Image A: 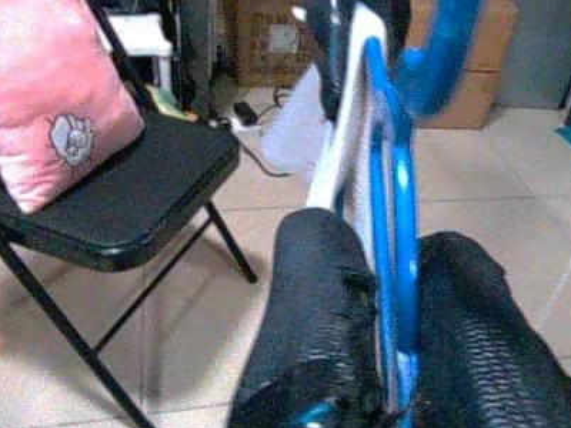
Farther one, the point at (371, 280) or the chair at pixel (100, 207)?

the chair at pixel (100, 207)

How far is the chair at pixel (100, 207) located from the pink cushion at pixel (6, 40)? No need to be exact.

around 26 cm

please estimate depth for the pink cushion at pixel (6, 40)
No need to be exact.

around 78 cm

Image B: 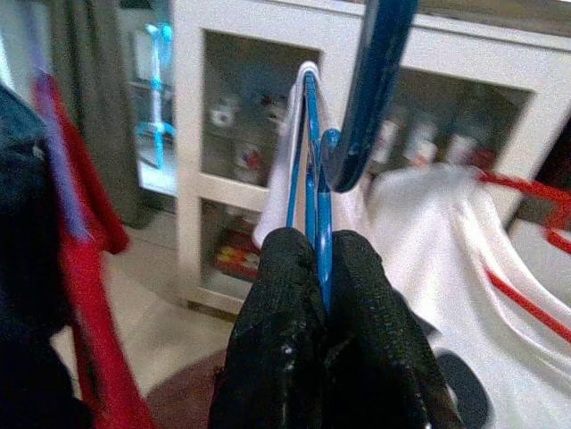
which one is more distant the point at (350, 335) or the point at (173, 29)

the point at (173, 29)

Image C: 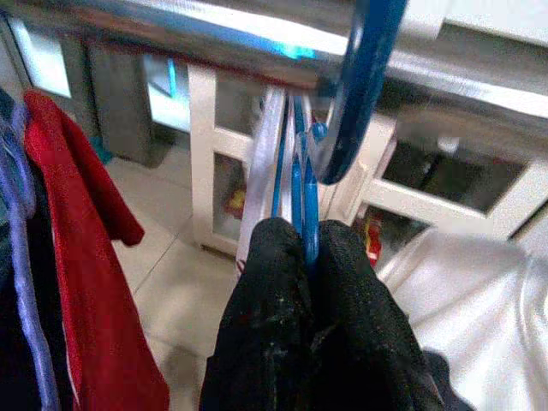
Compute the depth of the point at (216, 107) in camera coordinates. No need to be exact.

around 76 cm

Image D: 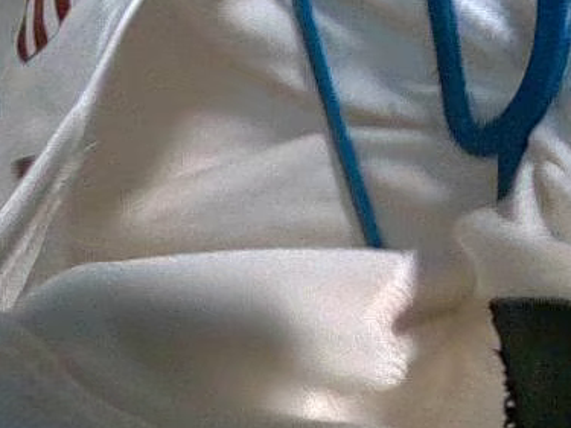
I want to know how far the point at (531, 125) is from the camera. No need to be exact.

around 11 cm

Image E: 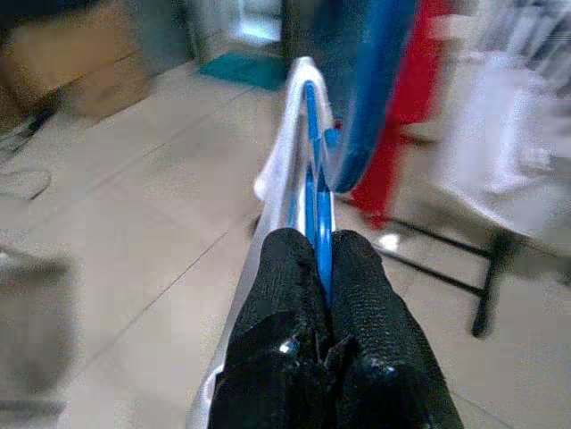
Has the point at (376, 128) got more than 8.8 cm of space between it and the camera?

no

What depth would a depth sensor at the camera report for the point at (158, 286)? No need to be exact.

around 101 cm

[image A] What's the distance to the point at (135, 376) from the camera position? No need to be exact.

around 110 cm

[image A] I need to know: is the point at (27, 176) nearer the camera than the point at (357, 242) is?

no

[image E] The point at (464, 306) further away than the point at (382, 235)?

no

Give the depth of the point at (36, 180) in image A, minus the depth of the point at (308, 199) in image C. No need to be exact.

77 cm

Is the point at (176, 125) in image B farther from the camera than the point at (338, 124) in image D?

yes

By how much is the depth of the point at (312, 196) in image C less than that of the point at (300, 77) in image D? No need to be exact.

6 cm

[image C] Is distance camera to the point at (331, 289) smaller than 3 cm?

no

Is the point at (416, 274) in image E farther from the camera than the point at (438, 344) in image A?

yes

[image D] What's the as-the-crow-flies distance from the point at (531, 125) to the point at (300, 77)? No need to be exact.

around 6 cm

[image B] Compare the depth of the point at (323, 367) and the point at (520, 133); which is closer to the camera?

the point at (323, 367)

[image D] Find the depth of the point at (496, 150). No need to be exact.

around 12 cm

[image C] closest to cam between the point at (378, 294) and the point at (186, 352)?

the point at (378, 294)

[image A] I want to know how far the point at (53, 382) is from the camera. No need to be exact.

around 110 cm

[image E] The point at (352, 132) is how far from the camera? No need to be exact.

around 6 cm

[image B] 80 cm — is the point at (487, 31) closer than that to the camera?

yes

